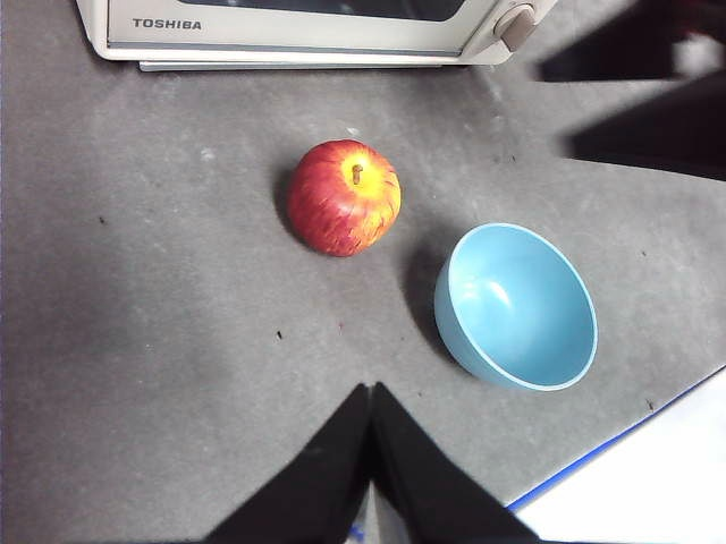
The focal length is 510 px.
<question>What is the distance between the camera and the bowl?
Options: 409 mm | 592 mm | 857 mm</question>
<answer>409 mm</answer>
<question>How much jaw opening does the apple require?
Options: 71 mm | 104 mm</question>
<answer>71 mm</answer>
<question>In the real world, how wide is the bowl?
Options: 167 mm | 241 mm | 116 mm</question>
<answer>116 mm</answer>
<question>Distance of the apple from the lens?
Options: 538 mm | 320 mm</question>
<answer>320 mm</answer>
